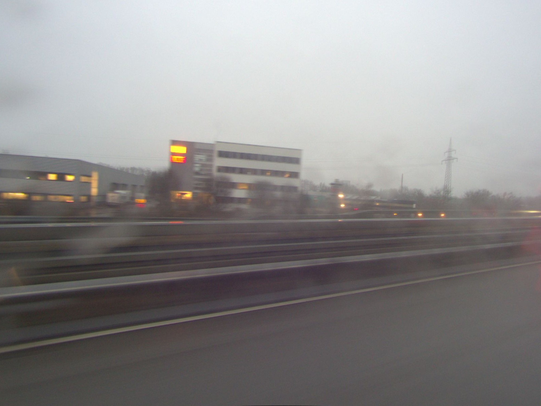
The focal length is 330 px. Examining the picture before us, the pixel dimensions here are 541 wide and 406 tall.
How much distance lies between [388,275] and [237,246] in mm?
3291

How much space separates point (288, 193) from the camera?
3515 centimetres

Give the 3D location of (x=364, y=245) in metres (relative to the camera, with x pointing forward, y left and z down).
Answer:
(7.26, -2.08, 0.90)

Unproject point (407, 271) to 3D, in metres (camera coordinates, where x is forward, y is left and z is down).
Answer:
(7.00, -2.94, 1.41)

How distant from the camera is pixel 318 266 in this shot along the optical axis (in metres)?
6.77

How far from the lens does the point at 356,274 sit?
6.80m

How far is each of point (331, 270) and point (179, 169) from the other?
75644mm

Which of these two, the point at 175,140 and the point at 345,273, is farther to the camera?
the point at 175,140

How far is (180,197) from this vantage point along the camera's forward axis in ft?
94.2

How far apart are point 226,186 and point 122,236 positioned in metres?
44.3

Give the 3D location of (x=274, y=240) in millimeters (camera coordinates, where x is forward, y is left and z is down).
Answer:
(7014, -86, 751)

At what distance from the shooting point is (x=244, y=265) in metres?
6.32

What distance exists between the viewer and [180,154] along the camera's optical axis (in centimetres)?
7839

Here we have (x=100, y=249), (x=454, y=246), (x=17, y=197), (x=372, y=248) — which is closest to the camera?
(x=100, y=249)

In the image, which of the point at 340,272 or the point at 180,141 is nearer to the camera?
the point at 340,272

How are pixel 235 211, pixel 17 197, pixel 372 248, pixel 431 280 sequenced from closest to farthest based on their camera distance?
pixel 431 280 < pixel 372 248 < pixel 17 197 < pixel 235 211

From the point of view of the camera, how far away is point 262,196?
3343 centimetres

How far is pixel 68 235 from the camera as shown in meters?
4.76

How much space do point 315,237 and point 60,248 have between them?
15.8 ft

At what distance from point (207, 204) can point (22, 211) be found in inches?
519

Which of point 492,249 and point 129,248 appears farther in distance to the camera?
point 492,249

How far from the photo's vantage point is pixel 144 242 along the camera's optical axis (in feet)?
18.2

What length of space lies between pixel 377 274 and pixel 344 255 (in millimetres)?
925
